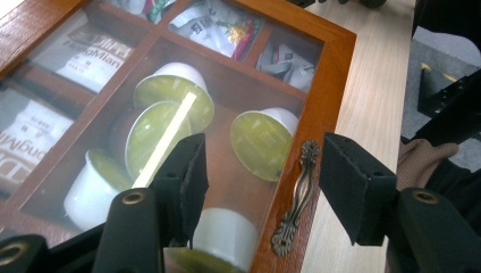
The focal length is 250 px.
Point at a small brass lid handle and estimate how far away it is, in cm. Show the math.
Location: (295, 199)
Endpoints: (278, 255), (315, 142)
Apparent size = √((315 - 278)² + (255 - 142)²) = 119 px
Physical size ≈ 5.8 cm
Distance from the camera = focal length · physical size / apparent size = 250 · 5.8 / 119 = 12.2 cm
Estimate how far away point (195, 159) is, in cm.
8.4
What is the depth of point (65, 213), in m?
0.118
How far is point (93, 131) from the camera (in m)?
0.134
